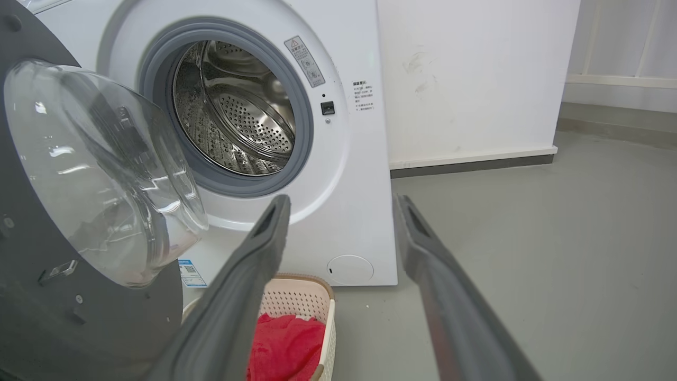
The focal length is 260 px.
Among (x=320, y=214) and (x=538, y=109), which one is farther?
(x=538, y=109)

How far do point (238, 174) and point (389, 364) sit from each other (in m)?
0.532

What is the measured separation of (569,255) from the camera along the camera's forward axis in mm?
678

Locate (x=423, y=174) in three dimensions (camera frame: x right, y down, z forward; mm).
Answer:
(383, -61, 1153)

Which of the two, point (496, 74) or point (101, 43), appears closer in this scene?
point (101, 43)

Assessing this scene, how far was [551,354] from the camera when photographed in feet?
1.626

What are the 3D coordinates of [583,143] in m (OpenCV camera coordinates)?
(1.117, -0.204, 1.141)

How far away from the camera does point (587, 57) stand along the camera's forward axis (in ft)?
3.700

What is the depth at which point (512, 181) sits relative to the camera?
1.001m

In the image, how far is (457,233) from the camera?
32.42 inches

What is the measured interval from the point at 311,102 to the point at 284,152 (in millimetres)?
474

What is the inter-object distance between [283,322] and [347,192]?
32.5 centimetres

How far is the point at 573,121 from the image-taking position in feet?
4.176

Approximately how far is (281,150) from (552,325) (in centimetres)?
87.9

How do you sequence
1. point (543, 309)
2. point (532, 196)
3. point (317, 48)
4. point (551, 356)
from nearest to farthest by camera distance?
point (317, 48) → point (551, 356) → point (543, 309) → point (532, 196)

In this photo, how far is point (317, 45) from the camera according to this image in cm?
41.0

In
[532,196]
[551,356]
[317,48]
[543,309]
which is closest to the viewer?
[317,48]

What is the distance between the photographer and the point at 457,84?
940mm

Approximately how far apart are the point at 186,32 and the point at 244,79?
411 mm

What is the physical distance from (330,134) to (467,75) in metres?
0.712

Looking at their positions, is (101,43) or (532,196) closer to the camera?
(101,43)

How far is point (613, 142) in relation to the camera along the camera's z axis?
110.7 centimetres

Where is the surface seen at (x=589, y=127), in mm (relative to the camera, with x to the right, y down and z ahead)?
(1227, -298, 1219)
